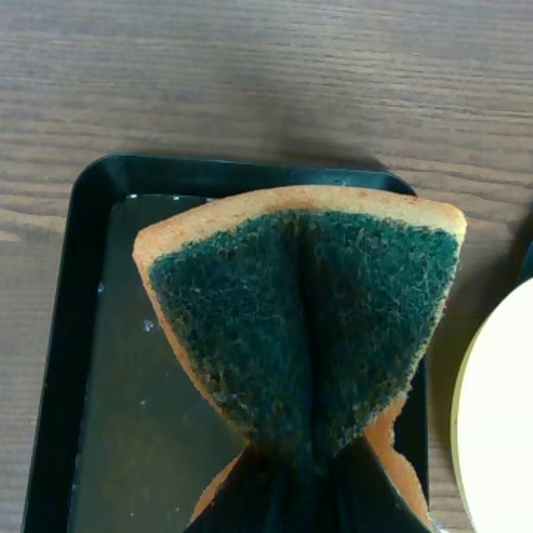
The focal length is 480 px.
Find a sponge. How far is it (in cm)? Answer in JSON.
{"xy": [298, 274], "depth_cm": 8.0}
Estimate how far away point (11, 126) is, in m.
0.292
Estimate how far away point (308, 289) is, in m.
0.080
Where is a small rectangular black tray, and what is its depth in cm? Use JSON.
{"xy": [133, 444], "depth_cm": 25.8}
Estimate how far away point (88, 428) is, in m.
0.257
